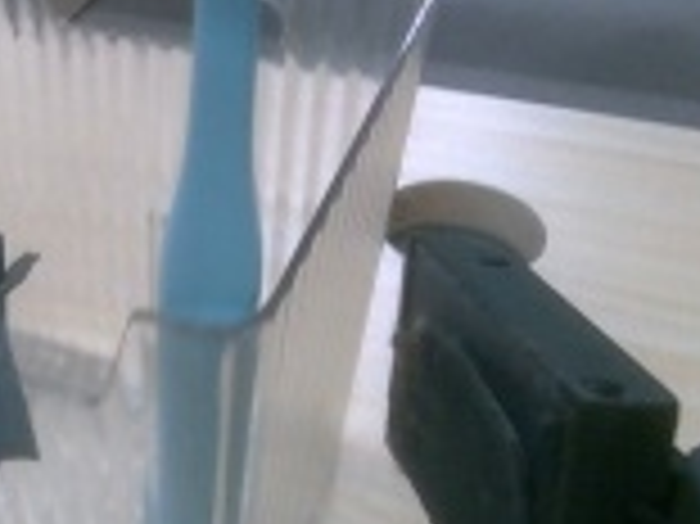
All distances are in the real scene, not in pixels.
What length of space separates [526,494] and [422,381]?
2.0 cm

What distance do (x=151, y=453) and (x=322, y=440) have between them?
0.067 metres

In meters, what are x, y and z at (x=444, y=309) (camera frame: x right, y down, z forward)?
(0.008, 0.004, 0.096)

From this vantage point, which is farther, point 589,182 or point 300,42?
point 589,182

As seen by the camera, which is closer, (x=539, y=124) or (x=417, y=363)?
(x=417, y=363)

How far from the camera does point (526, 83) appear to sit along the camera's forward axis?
5.740ft

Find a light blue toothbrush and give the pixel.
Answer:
(214, 155)

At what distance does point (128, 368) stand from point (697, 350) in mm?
198

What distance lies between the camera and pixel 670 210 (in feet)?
1.090

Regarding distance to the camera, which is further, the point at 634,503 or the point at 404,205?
the point at 404,205

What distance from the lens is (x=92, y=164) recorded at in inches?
8.71

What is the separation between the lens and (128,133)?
214 millimetres

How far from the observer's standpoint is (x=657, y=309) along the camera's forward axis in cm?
29.5

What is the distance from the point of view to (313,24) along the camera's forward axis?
18.7cm

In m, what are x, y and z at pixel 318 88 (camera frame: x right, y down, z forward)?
(-0.007, -0.034, 0.196)

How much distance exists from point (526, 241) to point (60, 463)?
19.8 centimetres

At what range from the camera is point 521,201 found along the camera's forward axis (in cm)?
33.0

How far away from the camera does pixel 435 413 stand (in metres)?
0.097
